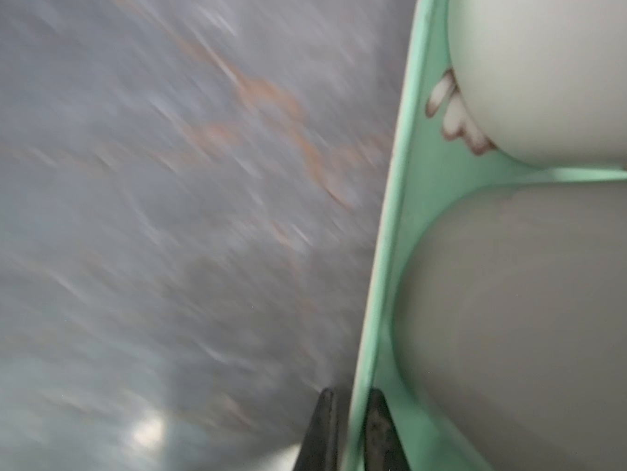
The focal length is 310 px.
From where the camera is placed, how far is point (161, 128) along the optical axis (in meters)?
0.080

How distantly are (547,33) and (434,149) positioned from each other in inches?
1.49

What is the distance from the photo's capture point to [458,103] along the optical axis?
89 millimetres

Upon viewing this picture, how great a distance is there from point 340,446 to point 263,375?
0.031 metres

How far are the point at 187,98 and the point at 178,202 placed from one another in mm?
24

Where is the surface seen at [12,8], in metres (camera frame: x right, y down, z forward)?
(-0.063, -0.045, 0.073)

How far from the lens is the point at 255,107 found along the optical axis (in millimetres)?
82

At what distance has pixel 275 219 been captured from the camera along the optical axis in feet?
0.282

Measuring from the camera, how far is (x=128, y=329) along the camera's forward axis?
0.274 ft

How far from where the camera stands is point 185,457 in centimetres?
8.9

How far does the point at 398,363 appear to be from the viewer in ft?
0.302

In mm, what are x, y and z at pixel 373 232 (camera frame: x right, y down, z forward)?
(18, -1, 90)

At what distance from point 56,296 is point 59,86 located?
0.146 ft

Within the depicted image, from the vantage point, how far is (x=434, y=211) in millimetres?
94

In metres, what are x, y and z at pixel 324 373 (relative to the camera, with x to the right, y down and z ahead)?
(0.004, 0.037, 0.092)

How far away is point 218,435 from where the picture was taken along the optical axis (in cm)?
8.9

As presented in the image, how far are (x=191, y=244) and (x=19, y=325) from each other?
39mm

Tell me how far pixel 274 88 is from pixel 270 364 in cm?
6.9
